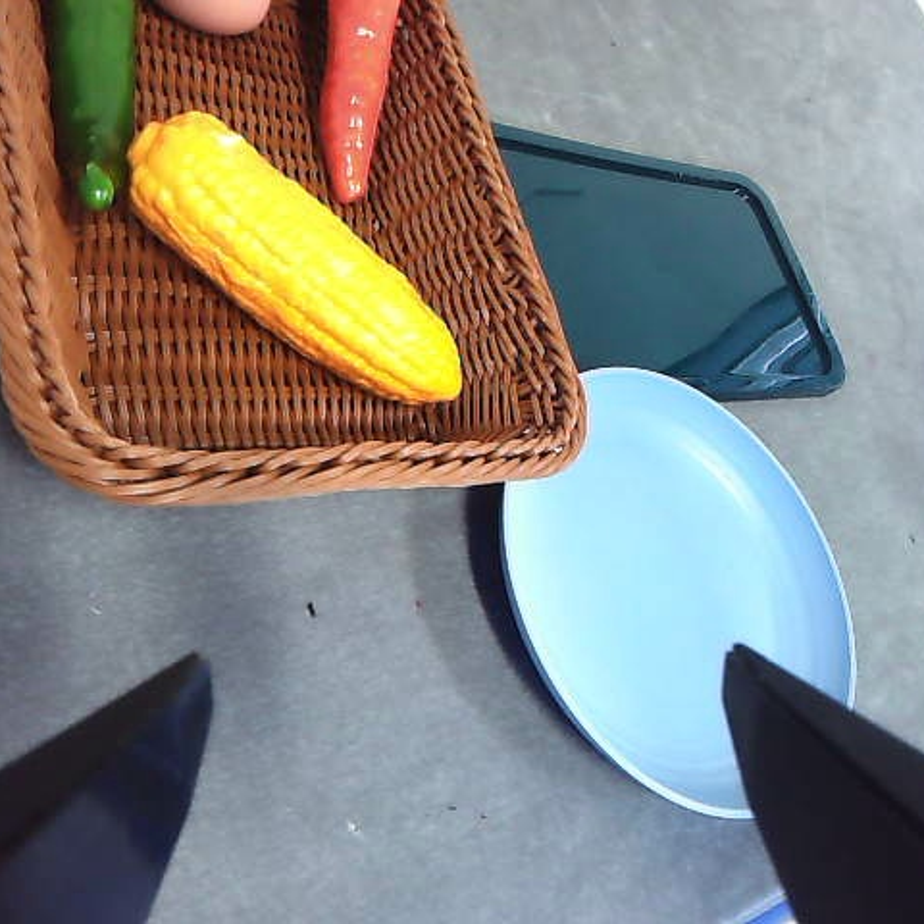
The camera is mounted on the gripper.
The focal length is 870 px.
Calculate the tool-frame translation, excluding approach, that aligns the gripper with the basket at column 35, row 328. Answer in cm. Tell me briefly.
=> Move the gripper 11.6cm to the left and 2.3cm up.
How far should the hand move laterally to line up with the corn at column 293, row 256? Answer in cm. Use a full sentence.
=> The arm's lateral step to align the jaws with the corn at column 293, row 256 is 6.2cm to the left.
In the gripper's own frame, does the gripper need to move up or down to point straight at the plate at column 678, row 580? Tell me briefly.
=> Move down.
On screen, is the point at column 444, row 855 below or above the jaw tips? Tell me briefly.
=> In the photo, the point at column 444, row 855 is below the jaw tips.
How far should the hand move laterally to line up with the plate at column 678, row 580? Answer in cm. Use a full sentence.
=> The arm's lateral step to align the jaws with the plate at column 678, row 580 is 9.7cm to the right.
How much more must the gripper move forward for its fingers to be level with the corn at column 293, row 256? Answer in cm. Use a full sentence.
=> In the gripper's forward direction, the gap from the tips to the corn at column 293, row 256 measures 20.3cm.
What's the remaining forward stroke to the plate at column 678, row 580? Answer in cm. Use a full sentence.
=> Counting only the direction the gripper points, the plate at column 678, row 580 is ahead of the jaw tips by 26.2cm.
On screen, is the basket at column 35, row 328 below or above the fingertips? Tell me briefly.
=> The basket at column 35, row 328 appears above the fingertips in the photo.
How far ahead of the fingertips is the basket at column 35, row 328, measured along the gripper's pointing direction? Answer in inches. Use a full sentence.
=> In the pointing direction, the distance still to close between the jaws and the basket at column 35, row 328 is 4.9in.
